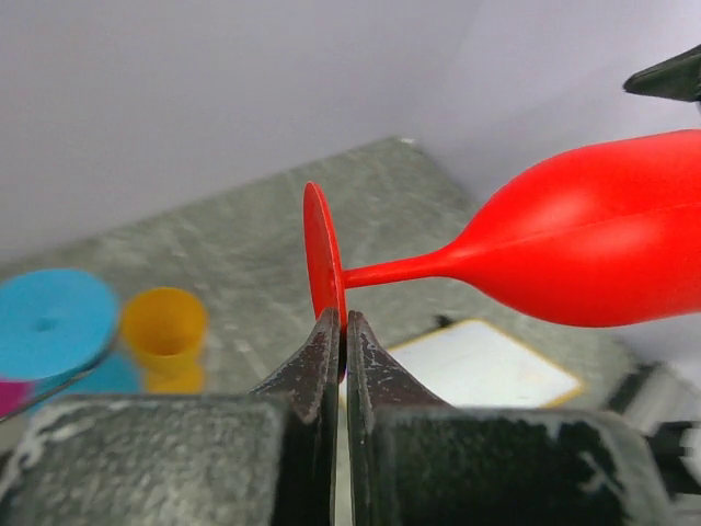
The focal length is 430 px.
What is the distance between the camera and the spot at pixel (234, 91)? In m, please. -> 0.644 m, roughly.
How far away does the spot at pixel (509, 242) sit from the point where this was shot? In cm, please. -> 16.0 cm, roughly.
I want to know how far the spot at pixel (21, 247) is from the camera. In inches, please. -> The depth is 23.8 in.
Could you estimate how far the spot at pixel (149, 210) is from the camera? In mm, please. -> About 713 mm from the camera.
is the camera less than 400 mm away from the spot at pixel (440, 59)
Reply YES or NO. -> NO.
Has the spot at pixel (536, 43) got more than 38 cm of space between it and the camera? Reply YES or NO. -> YES.
